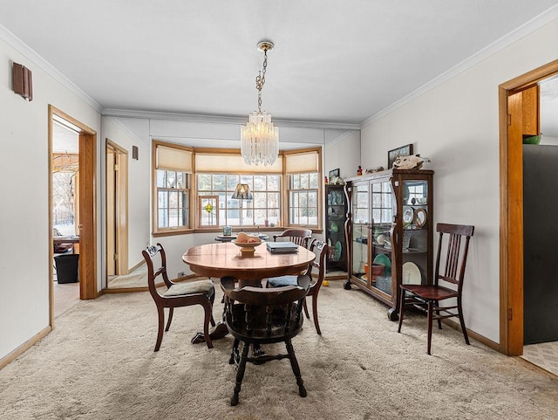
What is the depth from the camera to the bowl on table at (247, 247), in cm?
266.4
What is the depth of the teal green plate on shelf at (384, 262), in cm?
366.4
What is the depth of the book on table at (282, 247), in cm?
280.3
